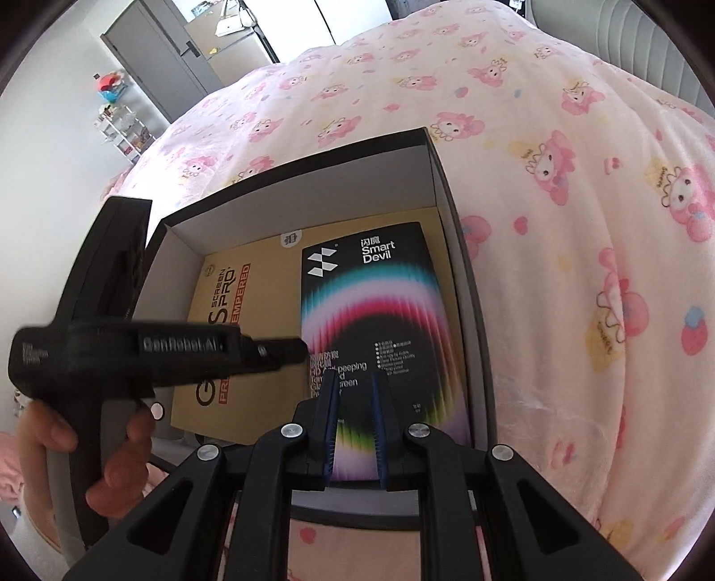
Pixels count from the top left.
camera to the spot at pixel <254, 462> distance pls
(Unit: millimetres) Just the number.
64
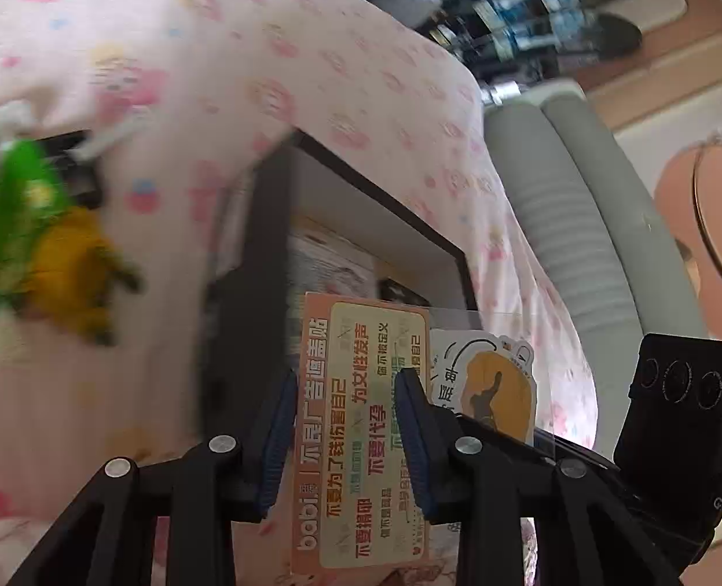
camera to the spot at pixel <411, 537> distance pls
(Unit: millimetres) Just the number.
123
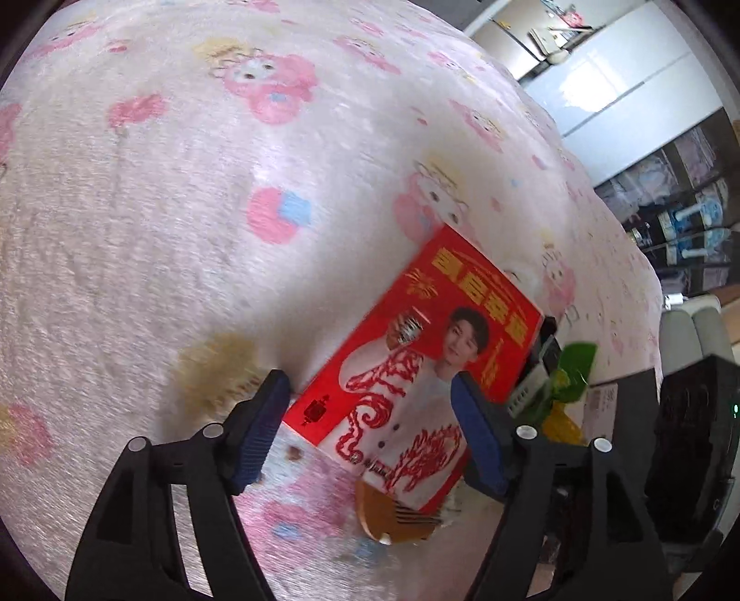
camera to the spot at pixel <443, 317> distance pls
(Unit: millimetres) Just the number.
136
